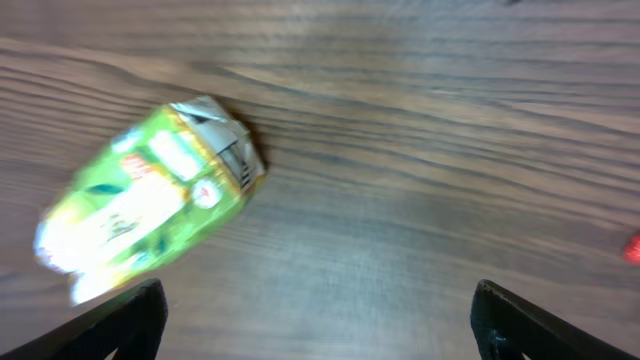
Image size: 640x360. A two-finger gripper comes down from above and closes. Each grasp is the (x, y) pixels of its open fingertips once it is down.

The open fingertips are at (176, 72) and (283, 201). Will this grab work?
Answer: No

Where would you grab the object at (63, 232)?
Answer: [[104, 139], [202, 253]]

